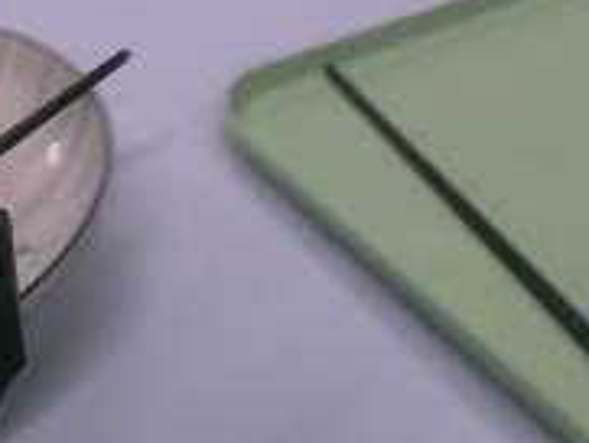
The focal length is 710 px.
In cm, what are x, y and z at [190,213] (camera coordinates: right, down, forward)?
(-3.6, -0.3, 23.8)

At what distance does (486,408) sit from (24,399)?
12.2cm

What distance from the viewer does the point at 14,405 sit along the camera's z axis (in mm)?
178

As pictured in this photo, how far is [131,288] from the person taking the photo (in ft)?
0.69

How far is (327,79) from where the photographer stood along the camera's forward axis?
0.995 feet

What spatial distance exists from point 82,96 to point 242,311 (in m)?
0.09

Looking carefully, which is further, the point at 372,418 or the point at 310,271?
the point at 310,271

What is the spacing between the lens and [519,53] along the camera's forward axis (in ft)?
1.10

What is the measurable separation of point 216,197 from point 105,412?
0.292 ft

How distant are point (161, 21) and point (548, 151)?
18.3cm

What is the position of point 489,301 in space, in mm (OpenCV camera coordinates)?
(58, 24, 220)

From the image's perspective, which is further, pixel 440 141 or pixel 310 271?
pixel 440 141

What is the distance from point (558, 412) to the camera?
0.18m

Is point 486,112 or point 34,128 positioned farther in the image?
point 486,112

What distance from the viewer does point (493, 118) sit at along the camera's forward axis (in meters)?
0.29

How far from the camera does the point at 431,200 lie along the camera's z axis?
25.2cm

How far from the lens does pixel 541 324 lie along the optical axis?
0.709 ft
